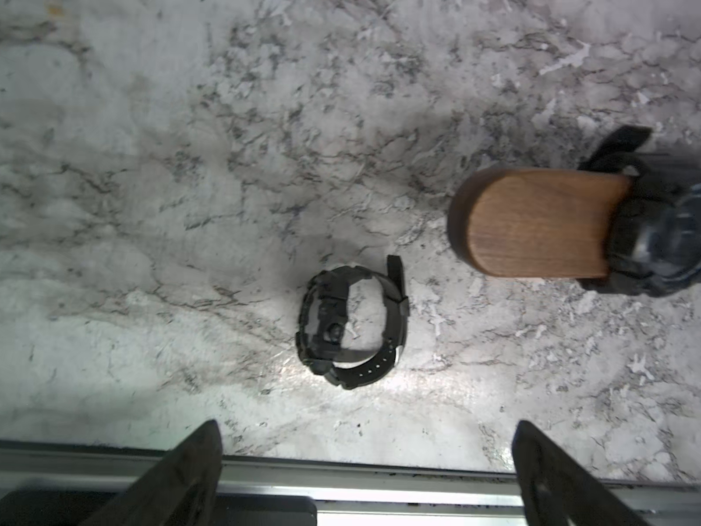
depth reading for point (394, 254) (cm): 21
point (394, 254)–point (381, 104) distance (cm): 10
point (599, 329)/point (207, 318) closer to camera: point (207, 318)
point (355, 295) z distance from camera (cm): 21
